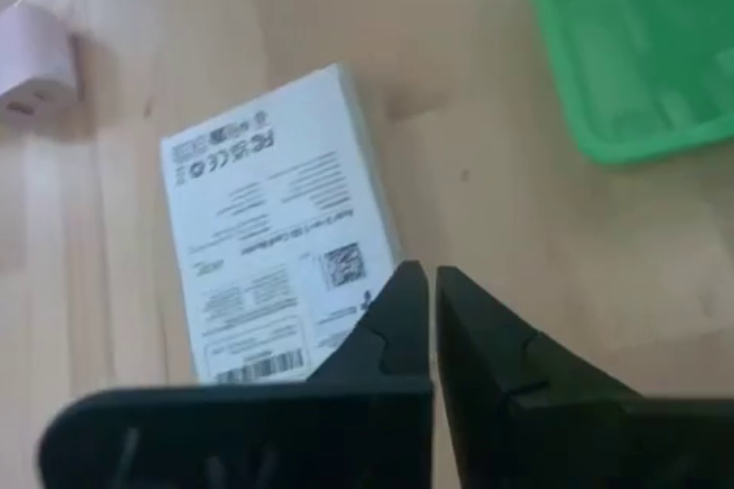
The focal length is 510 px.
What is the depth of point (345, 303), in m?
0.173
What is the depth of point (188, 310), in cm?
19.0
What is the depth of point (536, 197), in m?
0.177
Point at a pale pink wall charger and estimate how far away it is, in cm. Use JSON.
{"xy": [24, 69], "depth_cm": 22.8}
